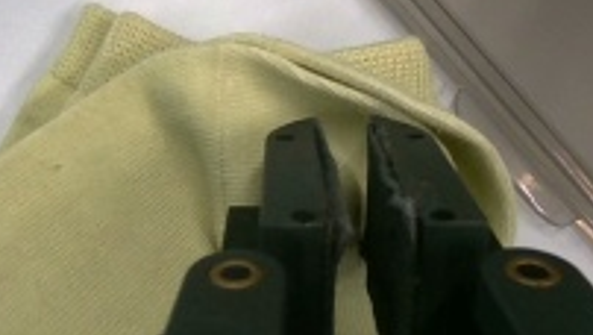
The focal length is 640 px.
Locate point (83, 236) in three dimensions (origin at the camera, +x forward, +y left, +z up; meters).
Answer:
(0.094, 0.031, -0.010)

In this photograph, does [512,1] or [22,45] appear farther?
[512,1]

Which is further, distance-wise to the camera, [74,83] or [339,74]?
[74,83]

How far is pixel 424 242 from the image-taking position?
73 millimetres

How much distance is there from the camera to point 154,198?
3.83 inches

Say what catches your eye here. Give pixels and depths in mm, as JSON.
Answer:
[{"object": "cloth", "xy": [157, 201], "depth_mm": 97}]

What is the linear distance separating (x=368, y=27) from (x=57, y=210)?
0.092 m

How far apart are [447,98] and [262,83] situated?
7.5 cm

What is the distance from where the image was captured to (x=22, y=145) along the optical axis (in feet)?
0.298

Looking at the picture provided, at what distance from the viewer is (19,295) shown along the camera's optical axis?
3.56 inches

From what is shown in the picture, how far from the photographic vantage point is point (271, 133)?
0.095 meters

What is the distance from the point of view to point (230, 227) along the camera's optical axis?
0.085 metres

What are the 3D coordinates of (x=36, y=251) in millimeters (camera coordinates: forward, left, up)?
(91, 37, -12)

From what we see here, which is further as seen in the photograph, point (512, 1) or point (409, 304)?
point (512, 1)

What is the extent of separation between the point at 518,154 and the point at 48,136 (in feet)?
0.380

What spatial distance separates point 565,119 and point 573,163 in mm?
12

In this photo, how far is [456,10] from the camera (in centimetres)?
16.3

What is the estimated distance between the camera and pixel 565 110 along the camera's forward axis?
170mm
